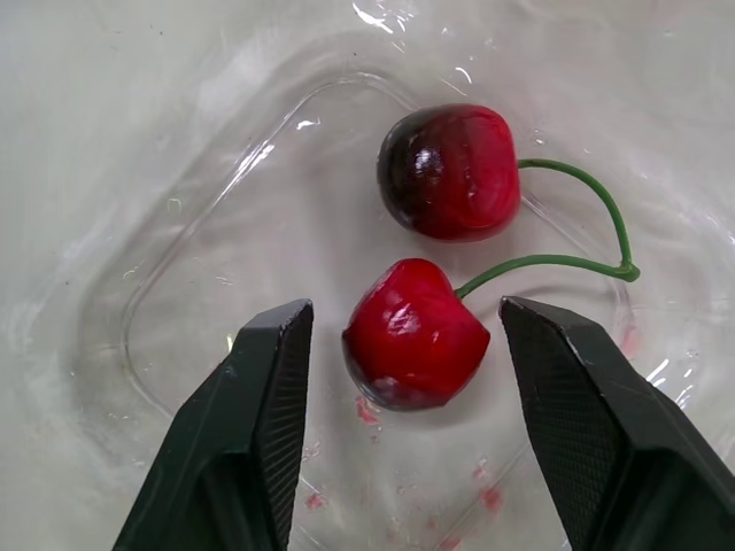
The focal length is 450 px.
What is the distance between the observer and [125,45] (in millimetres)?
118

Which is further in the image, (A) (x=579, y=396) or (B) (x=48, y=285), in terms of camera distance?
(B) (x=48, y=285)

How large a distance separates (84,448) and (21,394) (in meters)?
0.022

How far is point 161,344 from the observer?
0.378ft

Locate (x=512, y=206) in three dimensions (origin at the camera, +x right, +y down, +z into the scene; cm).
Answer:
(3.1, -1.6, 9.7)

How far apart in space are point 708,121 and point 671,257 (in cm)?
3.5

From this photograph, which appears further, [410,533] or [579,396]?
[410,533]

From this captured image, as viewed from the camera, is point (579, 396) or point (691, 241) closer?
point (579, 396)

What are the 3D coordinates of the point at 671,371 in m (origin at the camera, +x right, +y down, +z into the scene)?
(0.072, 0.022, 0.106)

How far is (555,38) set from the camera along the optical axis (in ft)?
0.364

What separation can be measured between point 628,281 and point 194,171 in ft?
0.366

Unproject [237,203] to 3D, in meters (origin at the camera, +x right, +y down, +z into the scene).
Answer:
(-0.034, -0.019, 0.115)

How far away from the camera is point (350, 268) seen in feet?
0.367

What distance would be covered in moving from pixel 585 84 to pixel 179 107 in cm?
10.3

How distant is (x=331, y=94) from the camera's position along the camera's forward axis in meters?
0.114

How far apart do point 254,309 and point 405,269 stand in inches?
1.60

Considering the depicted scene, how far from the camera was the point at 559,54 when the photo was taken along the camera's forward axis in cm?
11.1

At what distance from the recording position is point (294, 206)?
0.115m

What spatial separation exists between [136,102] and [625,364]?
12.7 cm

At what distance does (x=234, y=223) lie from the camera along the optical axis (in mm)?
115

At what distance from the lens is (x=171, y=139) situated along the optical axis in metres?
0.117
